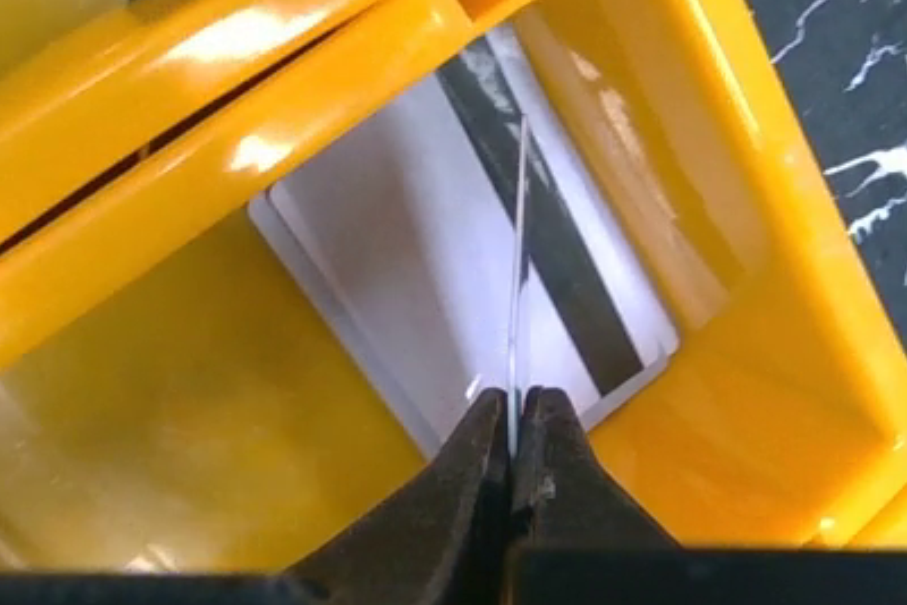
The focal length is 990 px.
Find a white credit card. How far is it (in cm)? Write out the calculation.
Pixel: (384, 223)
Edge pixels: (356, 360), (595, 188)
Size in the image = √((595 - 356)² + (360 - 188)²) = 294 px
Physical size ≈ 6.3 cm
Depth = focal length · physical size / size in the image = 990 · 6.3 / 294 = 21.2 cm
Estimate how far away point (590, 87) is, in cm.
18.4
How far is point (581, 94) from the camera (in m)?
0.191
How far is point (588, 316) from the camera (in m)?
0.221
